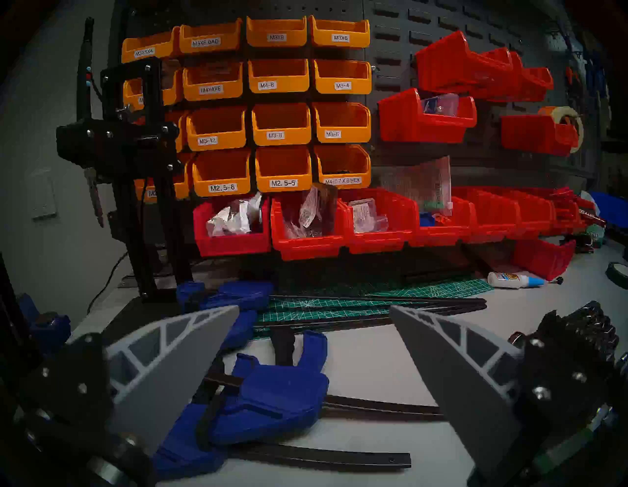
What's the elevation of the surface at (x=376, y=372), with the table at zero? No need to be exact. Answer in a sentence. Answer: Measured up from the table, the surface at (x=376, y=372) is at 0 mm.
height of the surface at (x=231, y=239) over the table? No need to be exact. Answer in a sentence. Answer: Measured up from the table, the surface at (x=231, y=239) is at 117 mm.
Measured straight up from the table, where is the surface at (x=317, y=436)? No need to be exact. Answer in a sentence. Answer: Relative to the table, the height of the surface at (x=317, y=436) is 0 mm.
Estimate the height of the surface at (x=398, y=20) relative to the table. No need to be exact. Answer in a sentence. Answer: The surface at (x=398, y=20) is 492 mm above the table.
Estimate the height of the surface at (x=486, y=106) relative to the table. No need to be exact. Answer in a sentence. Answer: Relative to the table, the height of the surface at (x=486, y=106) is 338 mm.
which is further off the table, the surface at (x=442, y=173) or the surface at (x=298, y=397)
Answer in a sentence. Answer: Of the surface at (x=442, y=173) and the surface at (x=298, y=397), the surface at (x=442, y=173) is higher.
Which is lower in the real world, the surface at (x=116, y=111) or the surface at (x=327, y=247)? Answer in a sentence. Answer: Of the surface at (x=116, y=111) and the surface at (x=327, y=247), the surface at (x=327, y=247) is lower.
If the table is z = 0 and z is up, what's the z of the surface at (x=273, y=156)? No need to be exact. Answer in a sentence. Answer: The surface at (x=273, y=156) is 224 mm above the table.
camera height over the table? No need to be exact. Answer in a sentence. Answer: The lens's height over the table is 224 mm.
